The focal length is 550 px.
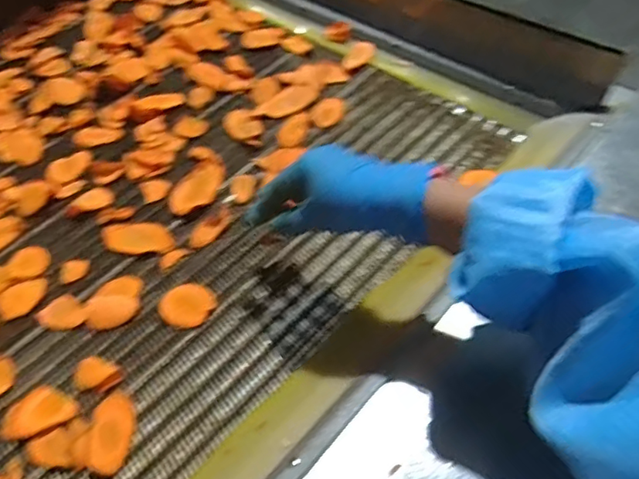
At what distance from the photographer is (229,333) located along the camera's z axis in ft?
1.703

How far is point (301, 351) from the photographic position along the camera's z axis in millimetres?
506

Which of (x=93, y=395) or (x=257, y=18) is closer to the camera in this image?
(x=93, y=395)

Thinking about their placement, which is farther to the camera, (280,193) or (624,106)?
(624,106)

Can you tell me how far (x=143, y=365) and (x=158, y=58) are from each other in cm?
47.9

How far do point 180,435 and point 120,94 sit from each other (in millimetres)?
482

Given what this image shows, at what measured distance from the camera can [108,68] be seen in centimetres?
77.2

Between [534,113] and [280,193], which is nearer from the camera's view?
[280,193]

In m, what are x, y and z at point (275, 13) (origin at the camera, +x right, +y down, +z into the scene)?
(-0.070, -0.358, 0.870)

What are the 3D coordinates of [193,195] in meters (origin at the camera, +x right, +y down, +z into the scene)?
(-0.140, -0.048, 0.604)

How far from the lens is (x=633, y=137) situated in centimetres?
62.1

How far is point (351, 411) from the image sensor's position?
0.410 meters

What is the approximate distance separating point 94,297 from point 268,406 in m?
0.213

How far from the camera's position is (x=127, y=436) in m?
0.455

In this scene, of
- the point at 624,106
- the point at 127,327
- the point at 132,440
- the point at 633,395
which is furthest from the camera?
the point at 624,106

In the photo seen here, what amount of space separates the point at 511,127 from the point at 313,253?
0.324 metres

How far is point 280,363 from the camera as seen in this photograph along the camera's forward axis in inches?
19.73

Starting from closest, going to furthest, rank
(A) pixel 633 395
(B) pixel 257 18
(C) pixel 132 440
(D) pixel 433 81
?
(A) pixel 633 395
(C) pixel 132 440
(D) pixel 433 81
(B) pixel 257 18

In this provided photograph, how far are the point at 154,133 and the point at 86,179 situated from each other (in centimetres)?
10.4

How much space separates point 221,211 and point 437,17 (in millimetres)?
441

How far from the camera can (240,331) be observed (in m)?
0.523

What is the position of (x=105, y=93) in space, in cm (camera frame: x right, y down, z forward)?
(-29.5, -20.2, 74.2)

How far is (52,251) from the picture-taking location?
22.62 inches
